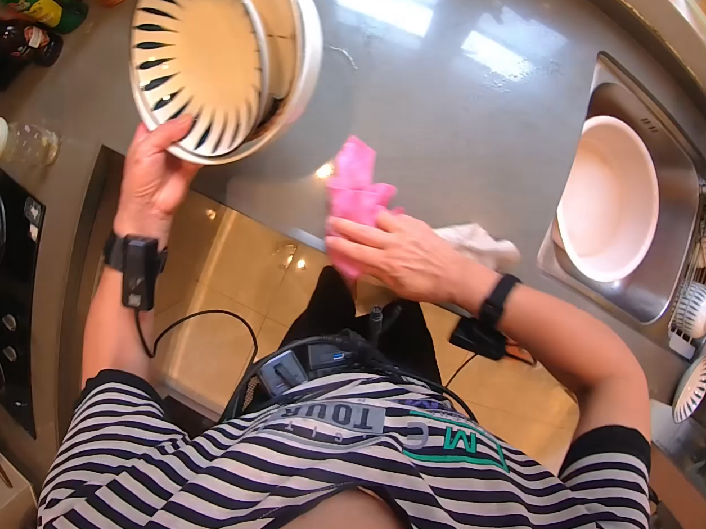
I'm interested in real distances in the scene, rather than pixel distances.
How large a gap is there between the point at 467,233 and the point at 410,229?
0.272 ft

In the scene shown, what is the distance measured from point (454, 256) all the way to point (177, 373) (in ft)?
4.618

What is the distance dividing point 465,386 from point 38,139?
1631 millimetres

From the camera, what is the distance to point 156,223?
0.300 m

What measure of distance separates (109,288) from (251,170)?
23.7 centimetres

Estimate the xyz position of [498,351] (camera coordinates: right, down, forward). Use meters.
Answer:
(0.170, 0.103, 0.367)

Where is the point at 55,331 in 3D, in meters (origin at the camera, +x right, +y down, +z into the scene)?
(-0.570, 0.154, 0.478)

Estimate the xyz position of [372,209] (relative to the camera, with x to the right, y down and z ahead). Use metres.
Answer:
(0.023, -0.064, 0.403)

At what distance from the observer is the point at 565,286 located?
1.558 ft

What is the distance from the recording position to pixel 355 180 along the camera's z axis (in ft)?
1.347

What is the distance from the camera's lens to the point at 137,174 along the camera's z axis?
0.880 ft

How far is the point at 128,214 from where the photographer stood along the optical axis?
28.1 cm

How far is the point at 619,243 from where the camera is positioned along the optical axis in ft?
1.974

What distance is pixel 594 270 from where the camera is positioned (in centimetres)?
55.1

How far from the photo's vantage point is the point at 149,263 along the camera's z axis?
268mm

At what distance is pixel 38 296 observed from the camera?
18.27 inches
